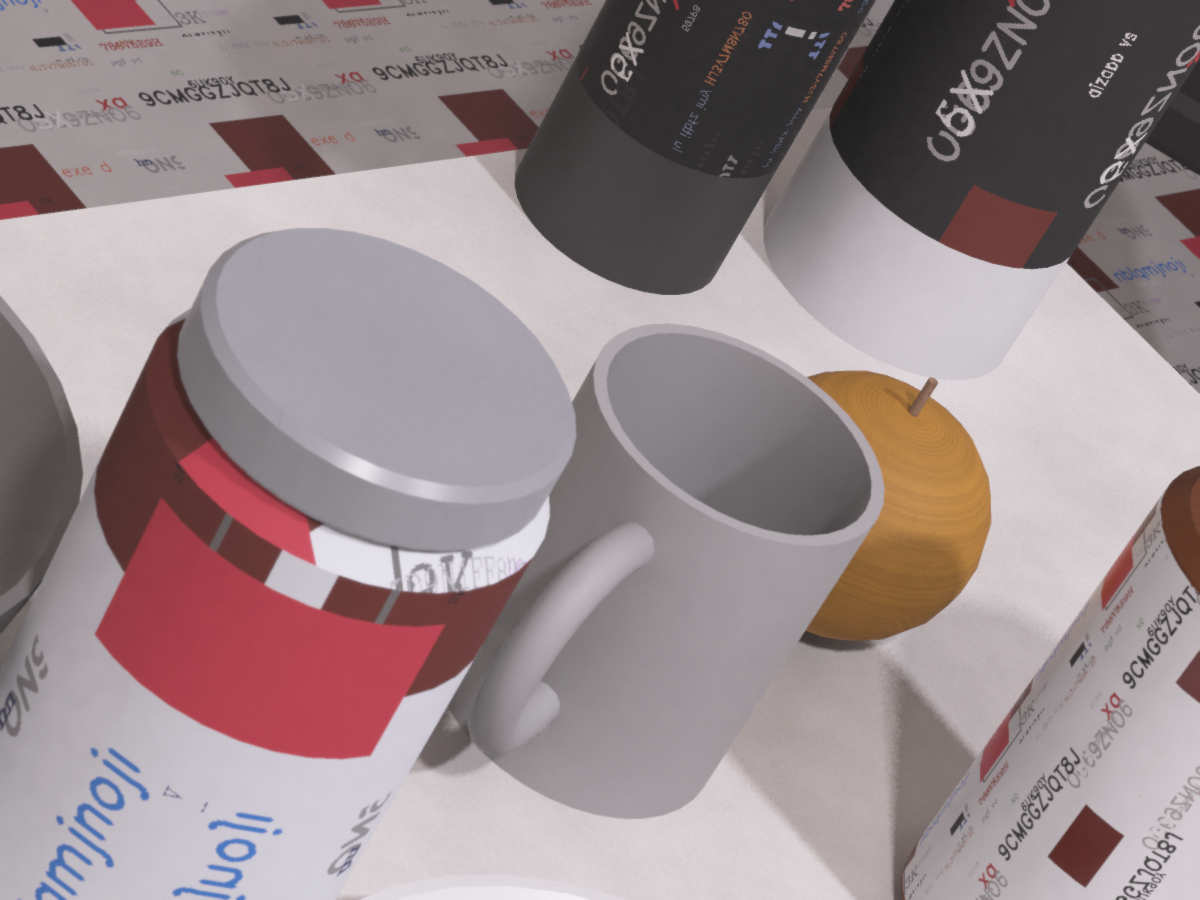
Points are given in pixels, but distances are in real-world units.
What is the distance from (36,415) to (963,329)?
0.326 meters

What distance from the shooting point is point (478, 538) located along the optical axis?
0.603m

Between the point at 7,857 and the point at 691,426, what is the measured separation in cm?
20.2

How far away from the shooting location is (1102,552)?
3.071 feet

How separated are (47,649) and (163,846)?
4.0 centimetres

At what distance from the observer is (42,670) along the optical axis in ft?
2.087

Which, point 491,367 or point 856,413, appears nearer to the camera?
point 491,367

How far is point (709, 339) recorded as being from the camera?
30.31 inches

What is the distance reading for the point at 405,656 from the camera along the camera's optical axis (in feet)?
2.009

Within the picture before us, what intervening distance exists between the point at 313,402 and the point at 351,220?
31.0 cm

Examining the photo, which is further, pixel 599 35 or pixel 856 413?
pixel 599 35

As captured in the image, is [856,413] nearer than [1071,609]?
Yes

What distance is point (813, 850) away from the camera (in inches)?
31.13

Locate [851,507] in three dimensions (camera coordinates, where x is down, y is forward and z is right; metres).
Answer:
(0.012, 0.761, 0.053)

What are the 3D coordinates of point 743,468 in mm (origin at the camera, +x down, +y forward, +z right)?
(4, 787, 32)

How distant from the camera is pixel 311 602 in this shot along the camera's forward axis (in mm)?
599

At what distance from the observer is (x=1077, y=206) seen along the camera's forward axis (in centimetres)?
93.8
